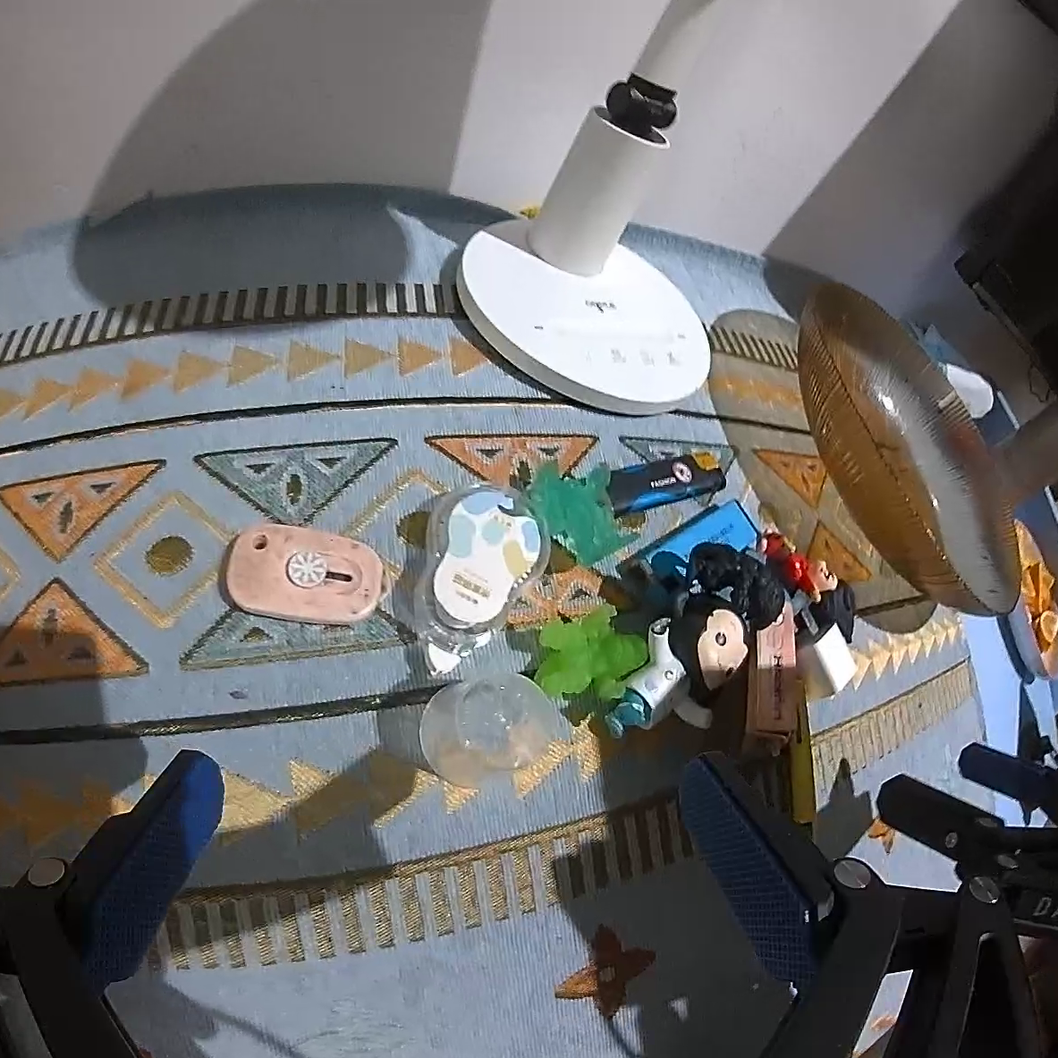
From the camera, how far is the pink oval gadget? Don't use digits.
Nineteen centimetres
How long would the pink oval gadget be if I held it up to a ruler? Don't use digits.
Six centimetres
